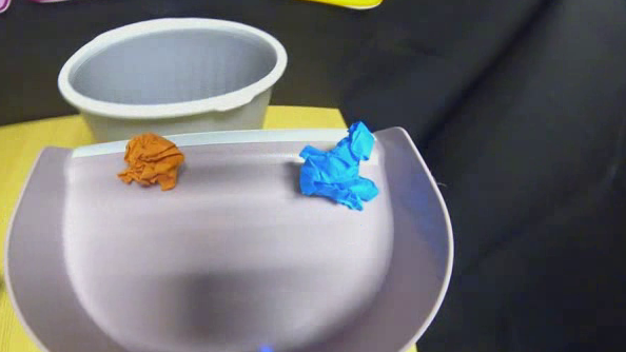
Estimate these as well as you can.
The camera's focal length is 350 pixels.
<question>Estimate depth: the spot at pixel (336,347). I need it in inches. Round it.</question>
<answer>5 inches</answer>
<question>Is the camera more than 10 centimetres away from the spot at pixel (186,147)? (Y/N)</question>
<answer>Y</answer>
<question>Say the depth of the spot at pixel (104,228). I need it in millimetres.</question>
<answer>156 millimetres</answer>
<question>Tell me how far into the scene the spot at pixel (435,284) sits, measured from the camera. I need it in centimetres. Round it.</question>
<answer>14 centimetres</answer>
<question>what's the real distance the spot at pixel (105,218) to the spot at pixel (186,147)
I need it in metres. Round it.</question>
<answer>0.07 metres</answer>
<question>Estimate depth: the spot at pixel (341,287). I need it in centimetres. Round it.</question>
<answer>16 centimetres</answer>
